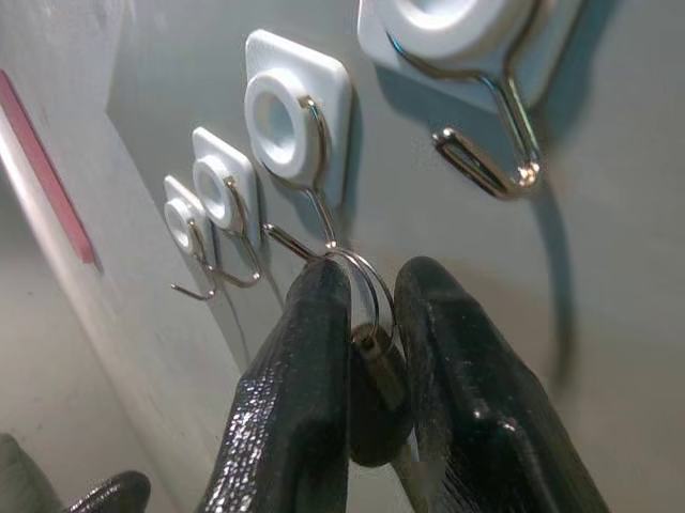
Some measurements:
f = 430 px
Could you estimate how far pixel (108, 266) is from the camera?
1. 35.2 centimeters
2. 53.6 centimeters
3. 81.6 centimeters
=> 2.
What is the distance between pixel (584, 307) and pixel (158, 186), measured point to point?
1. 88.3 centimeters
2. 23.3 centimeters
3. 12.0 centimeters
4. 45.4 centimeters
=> 2.
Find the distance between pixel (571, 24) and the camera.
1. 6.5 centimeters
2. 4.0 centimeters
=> 1.
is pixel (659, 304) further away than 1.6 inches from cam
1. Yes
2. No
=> 1.
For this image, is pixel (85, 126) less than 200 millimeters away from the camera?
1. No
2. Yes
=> 1.
